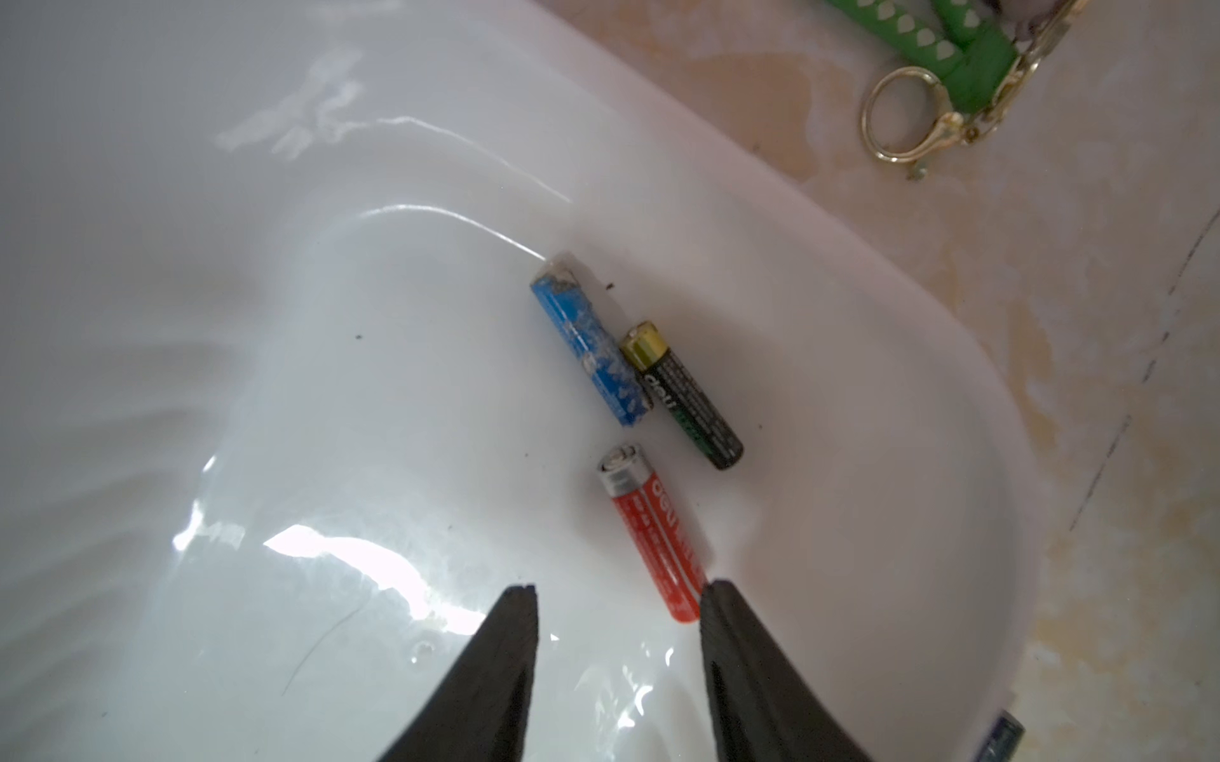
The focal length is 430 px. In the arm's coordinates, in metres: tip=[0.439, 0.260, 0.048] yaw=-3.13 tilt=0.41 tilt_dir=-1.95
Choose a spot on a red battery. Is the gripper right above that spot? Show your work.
Red battery: pixel (629, 477)
Going straight down, the gripper lands at: (600, 550)
Offset right in the image ≈ 0.005 m
Offset up in the image ≈ 0.024 m
Image right, in the arm's axes = (cos(yaw), sin(yaw)) = (cos(-3.13), sin(-3.13)) = (-1.000, -0.012)
Image up, in the arm's axes = (-sin(yaw), cos(yaw)) = (0.012, -1.000)
Move = offset right * image right + offset up * image up = 0.005 * (-1.000, -0.012) + 0.024 * (0.012, -1.000) = (-0.005, -0.024) m
New position = tip + move = (0.439, 0.260) + (-0.005, -0.024) = (0.434, 0.236) m
Length of the move = sqrt((-0.005)^2 + (-0.024)^2) = 0.025 m
Lined up (within 0.02 m)? 0.025 >= 0.02, so no
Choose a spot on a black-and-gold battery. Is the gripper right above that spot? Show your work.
Black-and-gold battery: pixel (671, 385)
Going straight down, the gripper lands at: (600, 550)
Offset right in the image ≈ 0.017 m
Offset up in the image ≈ 0.047 m
Image right, in the arm's axes = (cos(yaw), sin(yaw)) = (cos(-3.13), sin(-3.13)) = (-1.000, -0.012)
Image up, in the arm's axes = (-sin(yaw), cos(yaw)) = (0.012, -1.000)
Move = offset right * image right + offset up * image up = 0.017 * (-1.000, -0.012) + 0.047 * (0.012, -1.000) = (-0.016, -0.047) m
New position = tip + move = (0.439, 0.260) + (-0.016, -0.047) = (0.423, 0.213) m
Length of the move = sqrt((-0.016)^2 + (-0.047)^2) = 0.050 m
Lined up (within 0.02 m)? 0.050 >= 0.02, so no
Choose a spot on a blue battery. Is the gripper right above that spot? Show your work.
Blue battery: pixel (556, 289)
Going straight down, the gripper lands at: (600, 550)
Offset right in the image ≈ -0.012 m
Offset up in the image ≈ 0.068 m
Image right, in the arm's axes = (cos(yaw), sin(yaw)) = (cos(-3.13), sin(-3.13)) = (-1.000, -0.012)
Image up, in the arm's axes = (-sin(yaw), cos(yaw)) = (0.012, -1.000)
Move = offset right * image right + offset up * image up = -0.012 * (-1.000, -0.012) + 0.068 * (0.012, -1.000) = (0.013, -0.068) m
New position = tip + move = (0.439, 0.260) + (0.013, -0.068) = (0.452, 0.192) m
Length of the move = sqrt(0.013^2 + (-0.068)^2) = 0.069 m
Lined up (within 0.02 m)? 0.069 >= 0.02, so no
